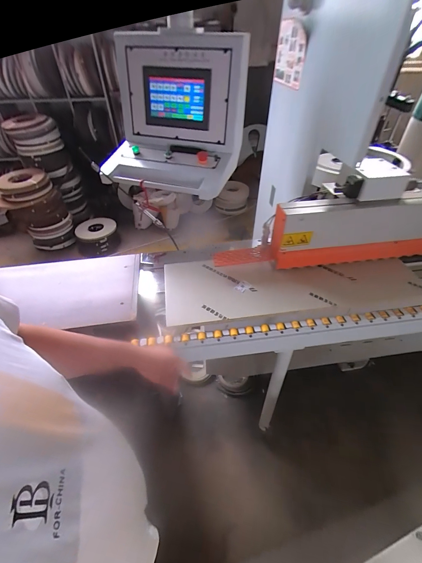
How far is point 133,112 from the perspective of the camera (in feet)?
3.629

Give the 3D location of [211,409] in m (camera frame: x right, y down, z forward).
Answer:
(0.003, 0.747, 1.550)

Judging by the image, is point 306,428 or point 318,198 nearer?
point 318,198

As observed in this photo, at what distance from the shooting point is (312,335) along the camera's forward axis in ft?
2.816

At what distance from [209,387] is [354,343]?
0.875 m

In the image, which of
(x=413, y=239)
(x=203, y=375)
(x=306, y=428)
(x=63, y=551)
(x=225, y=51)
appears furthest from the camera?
(x=203, y=375)

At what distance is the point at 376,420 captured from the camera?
4.732 ft

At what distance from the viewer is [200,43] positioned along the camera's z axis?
36.16 inches

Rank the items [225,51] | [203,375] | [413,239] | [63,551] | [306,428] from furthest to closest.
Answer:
[203,375] → [306,428] → [413,239] → [225,51] → [63,551]

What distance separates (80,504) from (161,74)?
4.117 ft

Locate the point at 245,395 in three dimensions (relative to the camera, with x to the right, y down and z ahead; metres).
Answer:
(0.209, 0.691, 1.604)

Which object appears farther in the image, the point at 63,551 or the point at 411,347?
the point at 411,347

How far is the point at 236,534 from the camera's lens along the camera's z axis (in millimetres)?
1112

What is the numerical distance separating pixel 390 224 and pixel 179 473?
4.516 ft

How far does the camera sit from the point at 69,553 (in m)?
0.223

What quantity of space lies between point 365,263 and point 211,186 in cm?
66.1

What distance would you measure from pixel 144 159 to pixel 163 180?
15.6 centimetres

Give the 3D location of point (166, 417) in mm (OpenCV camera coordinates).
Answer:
(-234, 711, 1387)

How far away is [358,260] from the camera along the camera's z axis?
1026mm

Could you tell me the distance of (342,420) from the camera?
147.6cm

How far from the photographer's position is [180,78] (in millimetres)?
989

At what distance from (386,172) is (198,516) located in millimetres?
1549
